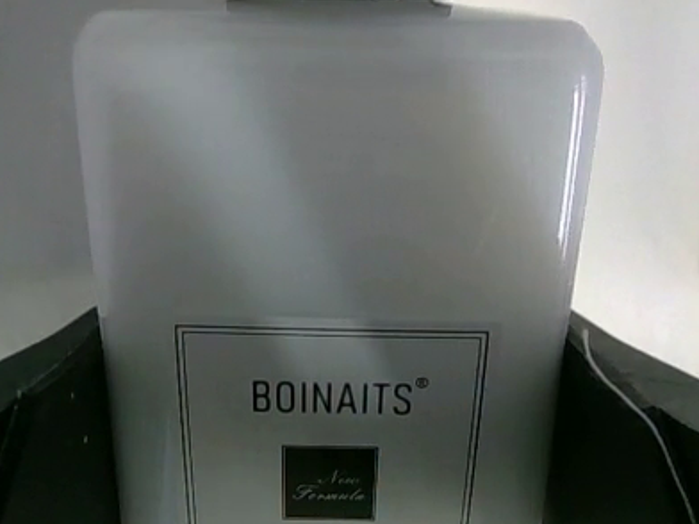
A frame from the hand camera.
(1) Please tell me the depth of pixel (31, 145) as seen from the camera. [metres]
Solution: Approx. 0.140 m
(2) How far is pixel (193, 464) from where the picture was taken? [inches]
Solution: Approx. 4.3 in
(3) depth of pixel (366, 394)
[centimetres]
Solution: Approx. 10.6 cm
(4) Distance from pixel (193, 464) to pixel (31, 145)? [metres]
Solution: Approx. 0.075 m
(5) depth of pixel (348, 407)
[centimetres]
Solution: Approx. 10.6 cm
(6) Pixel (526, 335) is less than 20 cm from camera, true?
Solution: Yes
